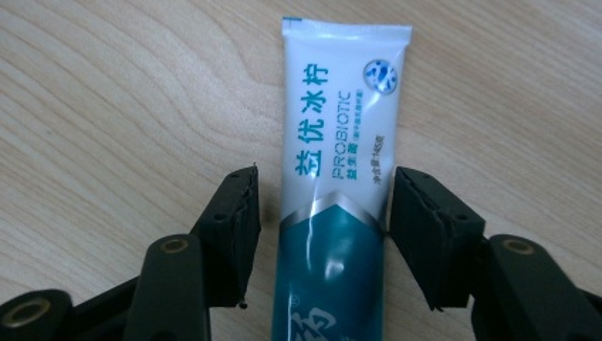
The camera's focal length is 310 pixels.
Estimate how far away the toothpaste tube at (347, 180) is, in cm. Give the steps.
Physical size ~ 3.2 cm
Edges: (283, 179), (388, 182)
Size in pixels = sqrt((388 - 283)**2 + (182 - 179)**2) = 105 px
Depth = focal length * physical size / size in pixels = 310 * 3.2 / 105 = 9.4 cm
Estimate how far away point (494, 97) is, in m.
0.114
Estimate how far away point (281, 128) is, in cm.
11.6
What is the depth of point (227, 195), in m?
0.078
